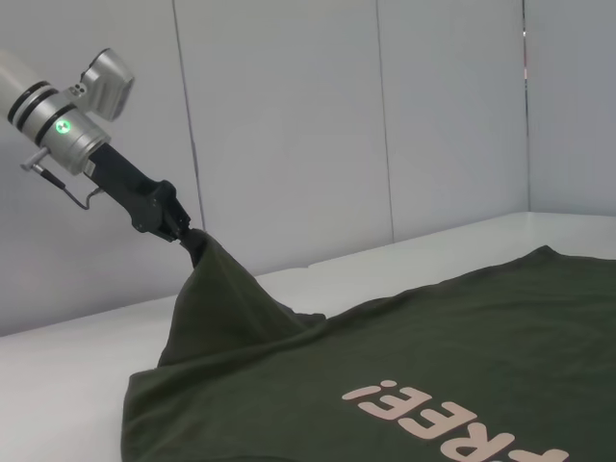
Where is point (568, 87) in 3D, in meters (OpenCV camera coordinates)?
(0.523, -0.301, 1.209)

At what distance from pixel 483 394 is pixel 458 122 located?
2.796ft

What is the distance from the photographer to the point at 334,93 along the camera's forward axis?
105.5cm

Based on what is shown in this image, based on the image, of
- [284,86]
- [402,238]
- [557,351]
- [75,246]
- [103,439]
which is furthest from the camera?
[402,238]

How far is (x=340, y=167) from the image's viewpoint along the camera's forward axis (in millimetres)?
1074

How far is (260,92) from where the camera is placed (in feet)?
3.21

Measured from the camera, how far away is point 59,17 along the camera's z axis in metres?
0.81

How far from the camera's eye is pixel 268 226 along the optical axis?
1.00 metres

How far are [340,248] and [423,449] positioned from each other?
709mm

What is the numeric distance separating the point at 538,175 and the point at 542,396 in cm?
95.4

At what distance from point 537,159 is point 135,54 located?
34.60 inches

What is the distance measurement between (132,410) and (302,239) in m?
0.60

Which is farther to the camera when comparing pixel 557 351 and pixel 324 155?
pixel 324 155

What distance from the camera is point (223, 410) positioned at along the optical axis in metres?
0.47

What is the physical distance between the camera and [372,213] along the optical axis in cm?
112.3

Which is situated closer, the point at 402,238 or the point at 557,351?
the point at 557,351

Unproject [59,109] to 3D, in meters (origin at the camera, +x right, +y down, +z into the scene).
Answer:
(-0.279, -0.136, 0.645)

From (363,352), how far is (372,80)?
66.9 cm

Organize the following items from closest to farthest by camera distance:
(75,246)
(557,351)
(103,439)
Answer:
1. (103,439)
2. (557,351)
3. (75,246)

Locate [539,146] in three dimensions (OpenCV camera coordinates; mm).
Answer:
(495, -190, 1290)

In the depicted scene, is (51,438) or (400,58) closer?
(51,438)

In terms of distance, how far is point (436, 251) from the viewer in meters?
1.01

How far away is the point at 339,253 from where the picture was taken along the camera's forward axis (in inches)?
42.86
